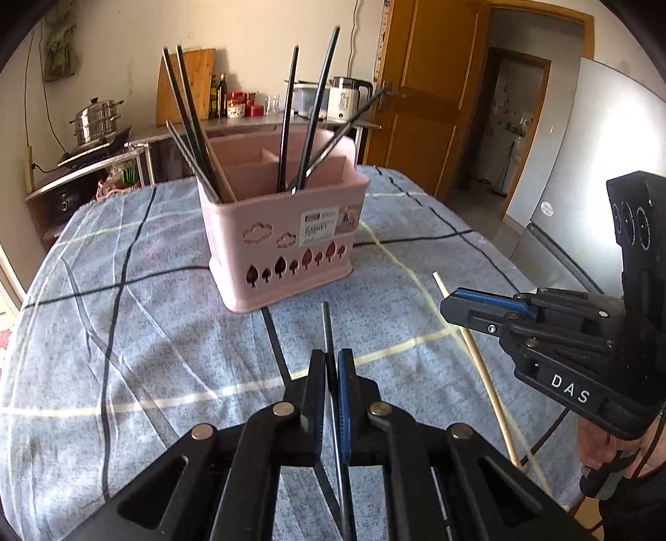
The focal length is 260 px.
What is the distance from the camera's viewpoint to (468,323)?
0.142 meters

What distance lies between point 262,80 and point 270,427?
5.370 feet

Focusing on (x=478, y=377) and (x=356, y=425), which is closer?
(x=356, y=425)

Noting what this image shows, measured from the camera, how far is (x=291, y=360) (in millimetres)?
202

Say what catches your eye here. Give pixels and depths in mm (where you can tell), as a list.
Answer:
- fridge (590, 174)
- pink utensil basket (282, 234): 214 mm
- wooden chopstick (479, 362)
- black chopstick (327, 329)

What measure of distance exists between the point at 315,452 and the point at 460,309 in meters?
0.124

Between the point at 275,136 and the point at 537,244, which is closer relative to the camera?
the point at 275,136

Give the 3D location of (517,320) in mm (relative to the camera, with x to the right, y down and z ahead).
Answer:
(96, 24, 110)

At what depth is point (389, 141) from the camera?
138.6 cm

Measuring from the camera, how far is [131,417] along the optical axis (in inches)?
5.24

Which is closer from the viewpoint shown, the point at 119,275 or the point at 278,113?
the point at 119,275

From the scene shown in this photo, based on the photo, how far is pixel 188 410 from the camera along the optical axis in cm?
15.2

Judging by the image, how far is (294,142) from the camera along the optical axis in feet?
0.848

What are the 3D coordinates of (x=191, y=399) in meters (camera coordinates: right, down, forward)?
(-0.107, 0.095, 0.160)

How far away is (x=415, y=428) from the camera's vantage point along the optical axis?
65mm

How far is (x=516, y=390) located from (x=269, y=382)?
0.764 feet

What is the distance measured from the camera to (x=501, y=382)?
0.200 meters

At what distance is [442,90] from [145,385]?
5.995 feet
